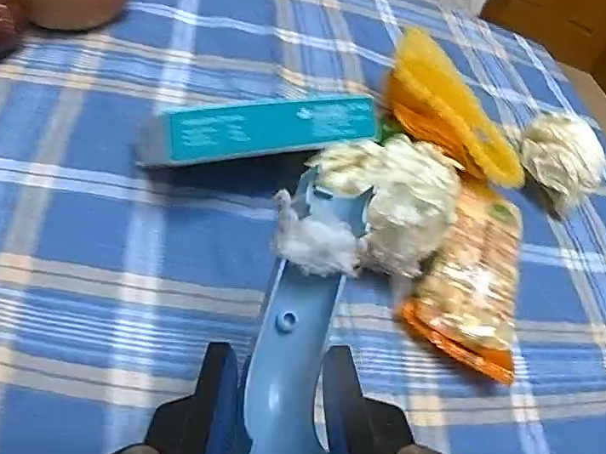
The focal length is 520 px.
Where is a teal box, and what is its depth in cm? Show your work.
Position in the image: (208, 133)
Opposite edges: (254, 102), (258, 155)
Span in pixels = sqrt((258 - 254)^2 + (155 - 102)^2) = 53 px
Actual span ≈ 1.9 cm
Depth = focal length * actual span / span in pixels = 520 * 1.9 / 53 = 18.6 cm
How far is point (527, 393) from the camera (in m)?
0.192
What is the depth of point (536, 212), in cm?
27.3
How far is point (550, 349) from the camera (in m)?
0.211
